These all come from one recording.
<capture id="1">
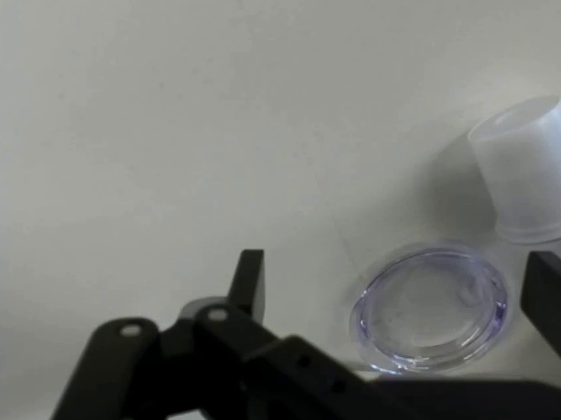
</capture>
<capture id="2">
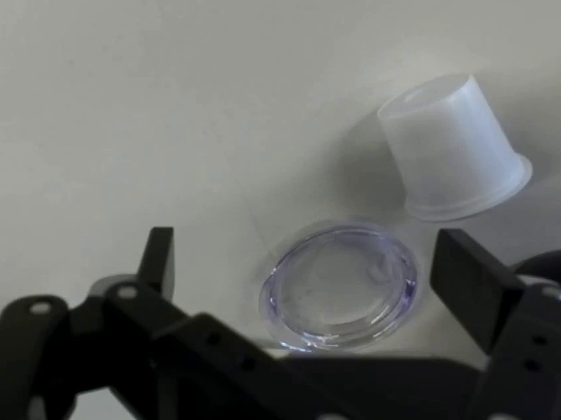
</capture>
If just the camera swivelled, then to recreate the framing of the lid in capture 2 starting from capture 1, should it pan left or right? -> Right.
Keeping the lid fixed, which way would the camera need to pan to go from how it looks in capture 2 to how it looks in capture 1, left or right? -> Left.
